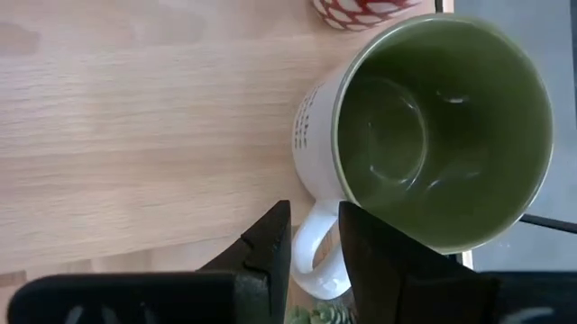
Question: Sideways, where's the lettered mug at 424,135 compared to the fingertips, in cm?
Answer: Estimate: 6.8 cm right.

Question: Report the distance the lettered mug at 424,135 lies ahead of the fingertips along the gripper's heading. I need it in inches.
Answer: 3.0 in from the fingertips.

